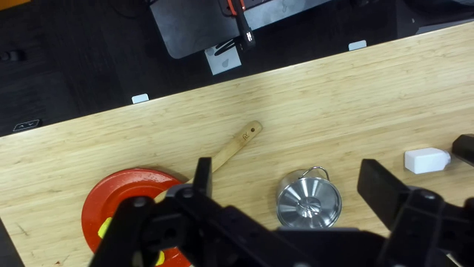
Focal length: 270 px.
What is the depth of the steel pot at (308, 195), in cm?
50.2
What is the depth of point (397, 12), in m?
1.25
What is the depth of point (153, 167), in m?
0.55
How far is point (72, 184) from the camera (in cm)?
55.4
